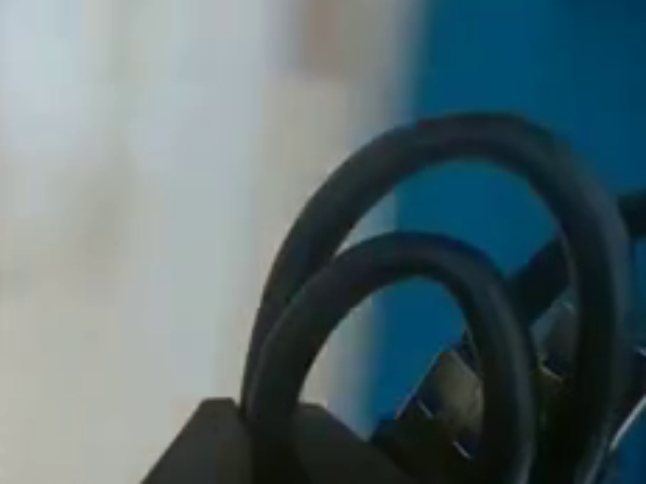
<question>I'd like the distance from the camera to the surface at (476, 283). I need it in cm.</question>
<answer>11.0</answer>
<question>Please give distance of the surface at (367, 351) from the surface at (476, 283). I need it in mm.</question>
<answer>236</answer>
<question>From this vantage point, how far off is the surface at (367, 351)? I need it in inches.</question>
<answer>13.5</answer>
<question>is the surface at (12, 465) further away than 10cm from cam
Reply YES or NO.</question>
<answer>YES</answer>
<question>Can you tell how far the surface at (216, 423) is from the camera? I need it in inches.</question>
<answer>3.8</answer>
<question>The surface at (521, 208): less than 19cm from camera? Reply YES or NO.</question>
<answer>NO</answer>
